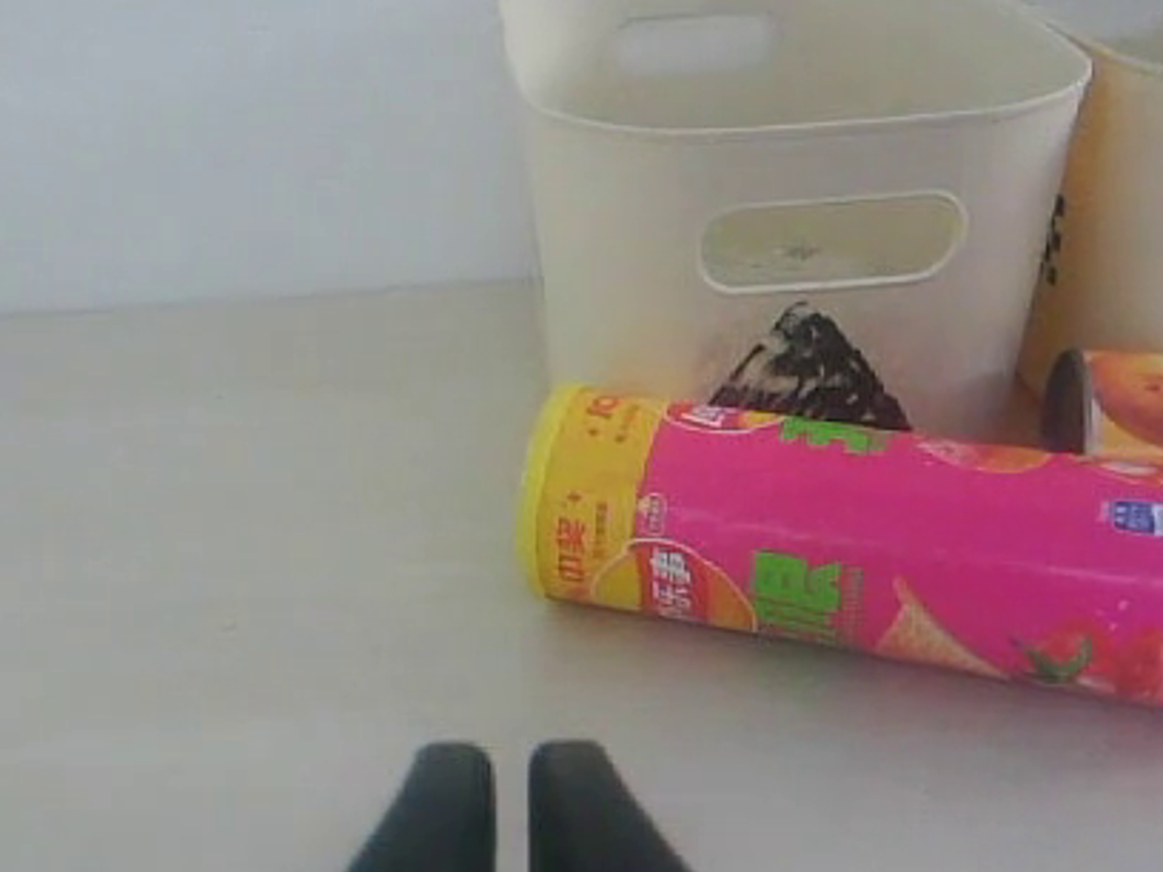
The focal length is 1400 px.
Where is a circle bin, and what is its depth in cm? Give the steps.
Position in the image: (796, 146)
Endpoints: (528, 145), (1046, 206)
Size in the image = √((1046 - 528)² + (206 - 145)²) = 522 px
Real size ≈ 16.3 cm
Depth = focal length × real size / size in the image = 1400 × 16.3 / 522 = 43.7 cm
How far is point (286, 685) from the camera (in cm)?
43.2
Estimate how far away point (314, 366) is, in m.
0.629
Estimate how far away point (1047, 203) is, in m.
0.450
